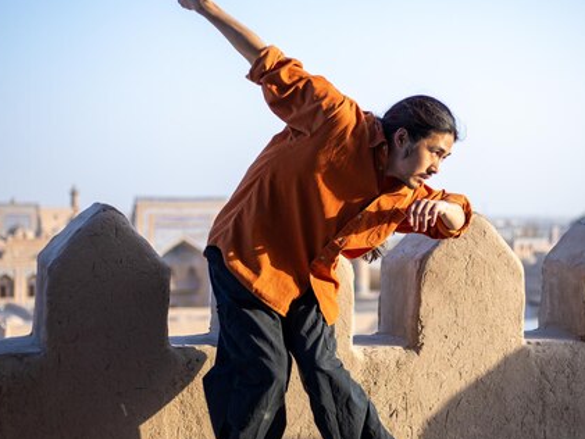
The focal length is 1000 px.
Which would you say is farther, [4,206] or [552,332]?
[4,206]

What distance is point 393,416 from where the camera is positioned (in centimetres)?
351

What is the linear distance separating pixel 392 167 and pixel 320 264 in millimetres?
358

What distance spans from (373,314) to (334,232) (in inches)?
882

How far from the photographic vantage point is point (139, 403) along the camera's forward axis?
3.23 meters

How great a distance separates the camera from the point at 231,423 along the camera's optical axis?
114 inches

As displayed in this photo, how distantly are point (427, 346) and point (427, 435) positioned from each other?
32cm

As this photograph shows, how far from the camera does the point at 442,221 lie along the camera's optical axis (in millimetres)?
2968

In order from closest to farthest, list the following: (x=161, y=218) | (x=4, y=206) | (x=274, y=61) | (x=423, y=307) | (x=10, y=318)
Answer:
(x=274, y=61), (x=423, y=307), (x=10, y=318), (x=161, y=218), (x=4, y=206)

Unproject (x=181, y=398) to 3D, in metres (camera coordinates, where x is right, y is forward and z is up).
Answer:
(-0.36, 3.27, -0.58)

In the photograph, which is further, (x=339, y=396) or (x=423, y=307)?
(x=423, y=307)

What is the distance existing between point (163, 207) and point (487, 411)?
30141mm

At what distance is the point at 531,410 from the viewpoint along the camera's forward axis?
12.1ft

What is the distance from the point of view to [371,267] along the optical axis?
3999 cm

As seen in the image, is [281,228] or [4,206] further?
[4,206]

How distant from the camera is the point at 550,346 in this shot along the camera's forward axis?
12.2 ft

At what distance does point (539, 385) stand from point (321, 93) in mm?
1547

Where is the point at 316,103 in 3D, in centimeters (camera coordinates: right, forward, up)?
(7, 285, 33)

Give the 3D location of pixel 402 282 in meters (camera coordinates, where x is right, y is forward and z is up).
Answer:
(0.40, 3.68, -0.23)

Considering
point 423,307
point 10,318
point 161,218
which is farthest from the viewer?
point 161,218

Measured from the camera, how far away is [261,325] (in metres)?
2.87

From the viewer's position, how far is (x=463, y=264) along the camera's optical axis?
3.60 metres

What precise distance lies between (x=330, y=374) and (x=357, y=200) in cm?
51
